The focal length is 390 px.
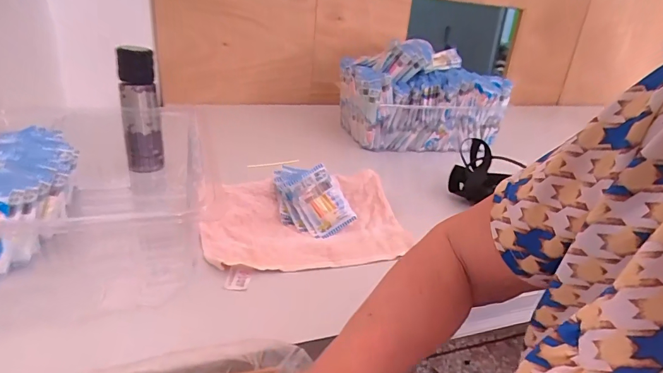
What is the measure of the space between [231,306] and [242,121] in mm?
1038

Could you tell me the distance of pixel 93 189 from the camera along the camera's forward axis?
69.8 centimetres

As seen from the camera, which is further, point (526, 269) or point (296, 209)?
point (296, 209)

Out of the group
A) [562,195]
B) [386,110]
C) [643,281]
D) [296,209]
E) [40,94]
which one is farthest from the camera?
[40,94]

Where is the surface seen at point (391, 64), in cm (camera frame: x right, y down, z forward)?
(15.8, -31.9, 102.0)

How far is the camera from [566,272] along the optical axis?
24.1 cm

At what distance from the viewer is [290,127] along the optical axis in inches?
55.12

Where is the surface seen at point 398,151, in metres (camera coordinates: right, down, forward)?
(0.178, -0.093, 1.029)

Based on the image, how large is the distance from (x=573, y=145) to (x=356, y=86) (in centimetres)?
79.7

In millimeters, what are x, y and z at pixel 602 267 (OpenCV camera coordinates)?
(155, 46, 222)

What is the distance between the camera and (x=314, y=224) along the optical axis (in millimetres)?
600

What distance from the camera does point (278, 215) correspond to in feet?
2.04

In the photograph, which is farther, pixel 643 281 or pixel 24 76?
pixel 24 76

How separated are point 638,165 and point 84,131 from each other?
137.5cm

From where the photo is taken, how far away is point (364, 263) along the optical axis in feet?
1.77

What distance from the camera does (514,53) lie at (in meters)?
1.58

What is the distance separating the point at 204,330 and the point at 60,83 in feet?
3.39

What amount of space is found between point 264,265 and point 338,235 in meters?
0.14

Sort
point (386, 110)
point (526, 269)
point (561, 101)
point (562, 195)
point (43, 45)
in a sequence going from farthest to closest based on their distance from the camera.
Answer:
1. point (561, 101)
2. point (43, 45)
3. point (386, 110)
4. point (526, 269)
5. point (562, 195)

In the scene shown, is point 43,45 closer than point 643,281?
No

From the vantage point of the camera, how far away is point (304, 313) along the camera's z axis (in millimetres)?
477

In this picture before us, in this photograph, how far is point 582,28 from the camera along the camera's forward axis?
169.6cm

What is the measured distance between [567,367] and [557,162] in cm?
12.6
